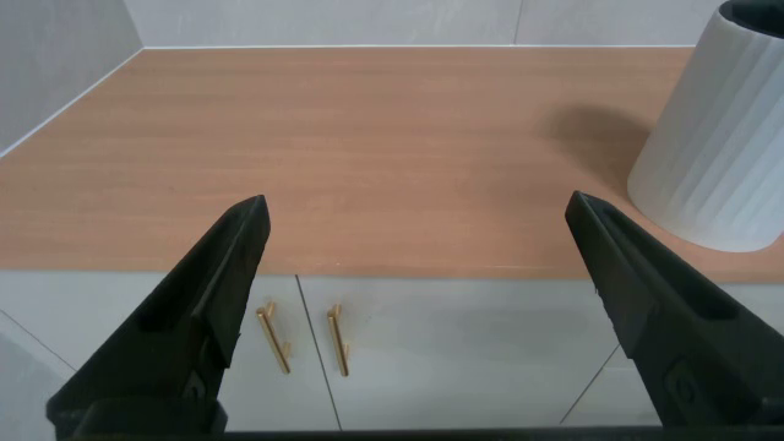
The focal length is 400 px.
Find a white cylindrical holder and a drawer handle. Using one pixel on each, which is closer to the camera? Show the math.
White cylindrical holder: pixel (706, 178), depth ≈ 36.4 cm
Drawer handle: pixel (265, 312), depth ≈ 44.9 cm
Comparison: 36.4 < 44.9
Answer: white cylindrical holder
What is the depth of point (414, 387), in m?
0.639
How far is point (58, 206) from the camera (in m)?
0.490
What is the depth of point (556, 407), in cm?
71.3
